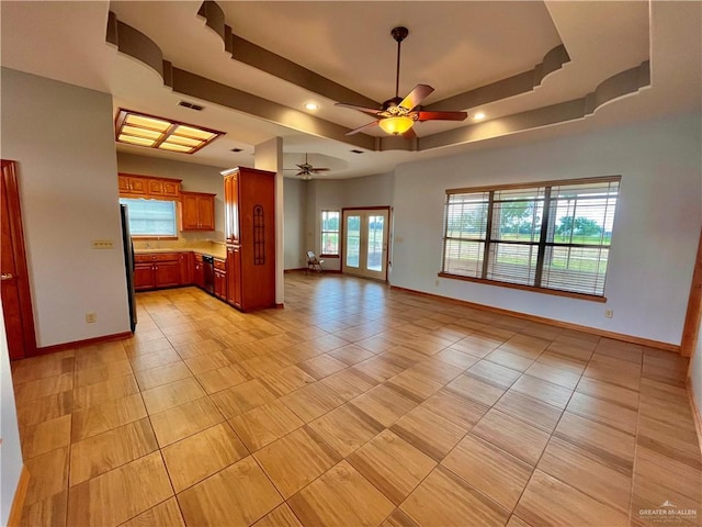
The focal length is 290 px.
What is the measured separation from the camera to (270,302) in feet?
16.7

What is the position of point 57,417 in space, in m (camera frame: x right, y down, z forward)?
(-2.19, 1.15, 2.16)

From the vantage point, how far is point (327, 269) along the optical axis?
926cm

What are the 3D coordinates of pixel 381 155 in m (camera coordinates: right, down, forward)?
(0.60, -2.14, 5.74)

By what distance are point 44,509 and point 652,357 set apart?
5.54 m

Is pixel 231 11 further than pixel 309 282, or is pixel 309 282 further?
pixel 309 282

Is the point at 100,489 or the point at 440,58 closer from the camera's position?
the point at 100,489

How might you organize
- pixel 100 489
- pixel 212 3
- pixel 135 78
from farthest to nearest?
1. pixel 135 78
2. pixel 212 3
3. pixel 100 489

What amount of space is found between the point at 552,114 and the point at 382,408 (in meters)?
4.19

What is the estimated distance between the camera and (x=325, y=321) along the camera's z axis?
14.7 ft

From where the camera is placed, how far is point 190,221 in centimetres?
693

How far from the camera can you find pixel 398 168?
6582 mm

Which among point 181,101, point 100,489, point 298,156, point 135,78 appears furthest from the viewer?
point 298,156

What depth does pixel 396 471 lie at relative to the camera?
70.2 inches

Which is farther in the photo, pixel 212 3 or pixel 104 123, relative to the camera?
pixel 104 123

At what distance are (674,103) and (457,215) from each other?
302 centimetres

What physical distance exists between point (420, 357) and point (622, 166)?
375 centimetres

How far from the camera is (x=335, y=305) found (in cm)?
538

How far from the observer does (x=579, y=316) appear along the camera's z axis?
14.1ft

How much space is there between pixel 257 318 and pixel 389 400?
270 cm

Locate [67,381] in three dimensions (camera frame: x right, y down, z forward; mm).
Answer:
(-2587, 1076, 2639)

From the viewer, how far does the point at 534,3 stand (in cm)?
230

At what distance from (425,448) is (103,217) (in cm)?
405
